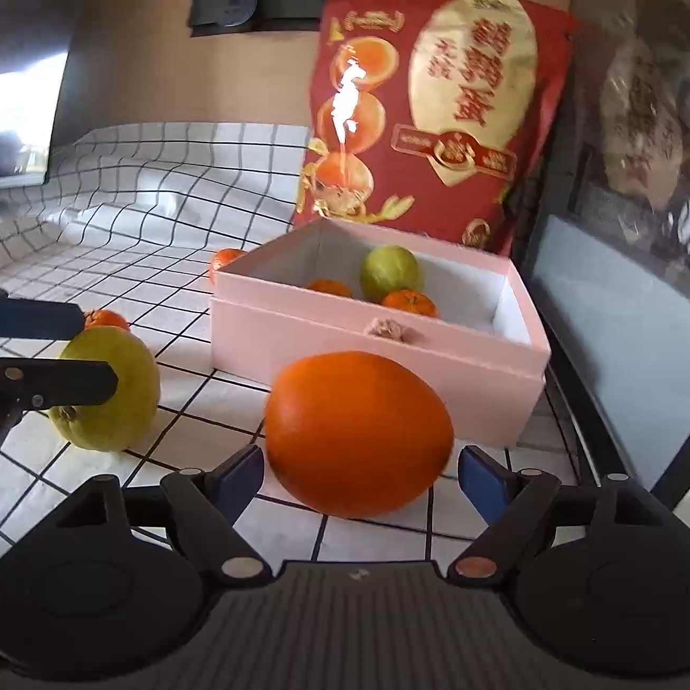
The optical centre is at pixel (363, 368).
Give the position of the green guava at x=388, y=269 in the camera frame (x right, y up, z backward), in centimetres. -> [2.4, 7.7, -32.9]
